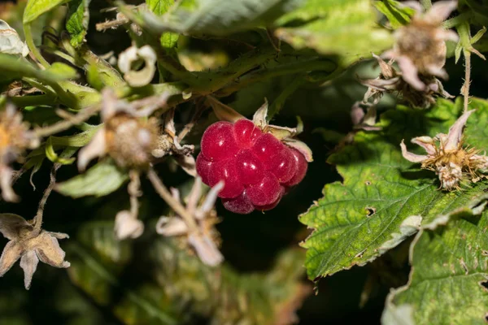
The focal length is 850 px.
<question>Do you know how wide the ripe red raspberry is?</question>
<answer>18 mm.</answer>
<question>Looking at this photo, is the dried flower head at pixel <125, 132> or the ripe red raspberry farther from where the picture was taken?</question>
<answer>The ripe red raspberry.</answer>
<question>Hey, how wide's the plant stem at pixel <44, 201>?</question>
<answer>1 mm.</answer>
<question>Which one is less deep in the scene, the dry seed head at pixel <131, 140> or the plant stem at pixel <44, 201>?</question>
<answer>The dry seed head.</answer>
